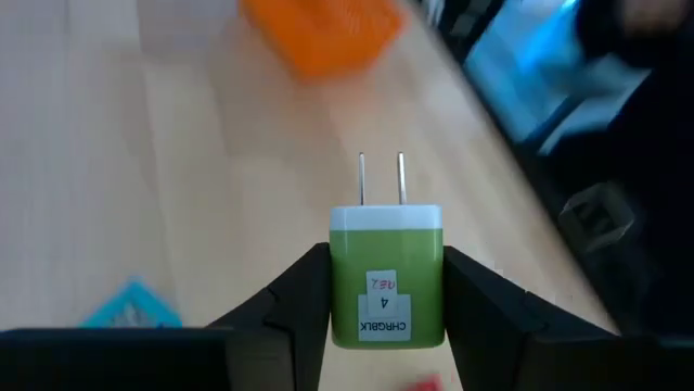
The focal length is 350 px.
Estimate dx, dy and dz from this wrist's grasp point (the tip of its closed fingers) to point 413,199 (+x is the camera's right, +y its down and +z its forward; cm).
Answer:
(4.3, -1.9, 18.7)

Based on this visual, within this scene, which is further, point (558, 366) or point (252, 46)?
point (252, 46)

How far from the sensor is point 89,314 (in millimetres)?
180

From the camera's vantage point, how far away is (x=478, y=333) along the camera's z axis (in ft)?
0.245

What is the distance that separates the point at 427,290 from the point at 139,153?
22.0 cm

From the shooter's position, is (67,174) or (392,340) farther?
(67,174)

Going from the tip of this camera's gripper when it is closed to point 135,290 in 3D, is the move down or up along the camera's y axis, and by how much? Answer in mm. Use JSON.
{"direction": "down", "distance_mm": 29}

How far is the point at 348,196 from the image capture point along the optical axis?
0.275 m

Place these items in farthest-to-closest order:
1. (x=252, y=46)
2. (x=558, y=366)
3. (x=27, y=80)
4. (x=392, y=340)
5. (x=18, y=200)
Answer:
(x=252, y=46) > (x=27, y=80) > (x=18, y=200) > (x=392, y=340) > (x=558, y=366)

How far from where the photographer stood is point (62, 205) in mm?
201

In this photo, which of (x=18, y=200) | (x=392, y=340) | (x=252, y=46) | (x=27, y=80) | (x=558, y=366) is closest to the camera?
(x=558, y=366)

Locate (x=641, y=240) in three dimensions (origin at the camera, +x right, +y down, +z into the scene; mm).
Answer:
(277, 40, 331)

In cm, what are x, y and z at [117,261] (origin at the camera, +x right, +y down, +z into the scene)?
(-13.1, 3.5, 19.7)

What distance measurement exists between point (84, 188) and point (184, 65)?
12.7cm

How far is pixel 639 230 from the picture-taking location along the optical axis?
1.107 ft

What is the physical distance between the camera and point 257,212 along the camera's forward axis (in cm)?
24.1

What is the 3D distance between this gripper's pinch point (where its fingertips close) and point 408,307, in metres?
0.020

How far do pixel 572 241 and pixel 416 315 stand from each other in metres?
0.307

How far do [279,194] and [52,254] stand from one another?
13.2cm

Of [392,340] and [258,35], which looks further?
[258,35]

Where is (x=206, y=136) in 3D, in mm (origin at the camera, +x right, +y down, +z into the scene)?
(-105, -46, 257)

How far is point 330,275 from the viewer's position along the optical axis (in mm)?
92

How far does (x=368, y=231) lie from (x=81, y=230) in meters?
0.189

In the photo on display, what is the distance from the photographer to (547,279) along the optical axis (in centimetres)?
30.5

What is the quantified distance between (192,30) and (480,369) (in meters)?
0.337

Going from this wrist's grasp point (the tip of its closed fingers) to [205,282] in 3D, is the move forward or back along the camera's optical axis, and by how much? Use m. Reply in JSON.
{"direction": "forward", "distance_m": 0.098}

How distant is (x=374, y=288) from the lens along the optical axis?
0.093 metres
